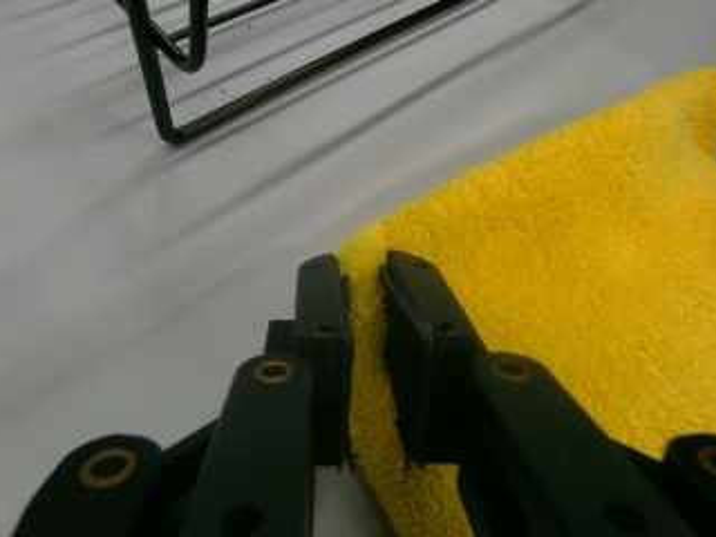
> what depth is point [705, 305] at
Reply in plain English.
Somewhere near 109 mm.
> Work out how far point [177, 345] is from the camera's viewpoint. Reply in plain English.
It's about 106 mm away.
> Can you tell how far point [242, 25] is from the camera? Reply in plain English.
Close to 159 mm.
> If I'm looking through this camera, how far away is point [262, 189]? Reply in plain English.
Estimated at 130 mm.
> In this picture, how far from the camera is point [110, 130]? Reply in plain English.
Point [110, 130] sits about 129 mm away.
> i need the depth for point [511, 32]
Reply in plain English.
About 185 mm from the camera.
